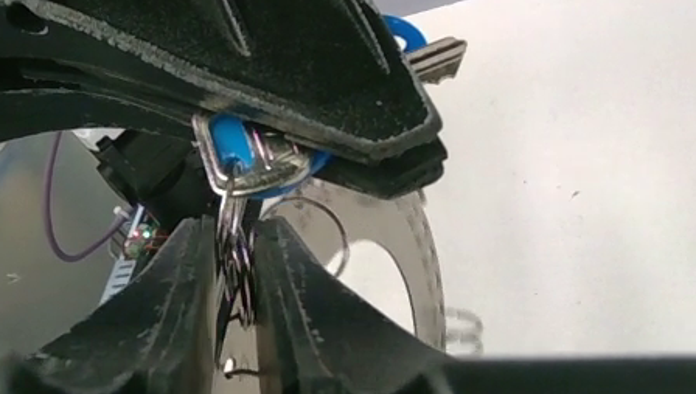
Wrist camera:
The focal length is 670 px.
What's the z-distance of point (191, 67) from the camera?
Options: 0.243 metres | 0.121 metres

0.121 metres

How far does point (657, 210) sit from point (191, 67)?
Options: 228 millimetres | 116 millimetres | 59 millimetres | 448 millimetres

448 millimetres

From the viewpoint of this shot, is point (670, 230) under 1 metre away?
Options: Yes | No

Yes

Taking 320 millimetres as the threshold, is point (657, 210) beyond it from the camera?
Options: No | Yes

Yes

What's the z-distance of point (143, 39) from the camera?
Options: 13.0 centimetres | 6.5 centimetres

13.0 centimetres

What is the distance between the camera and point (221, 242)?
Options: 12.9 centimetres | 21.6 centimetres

12.9 centimetres

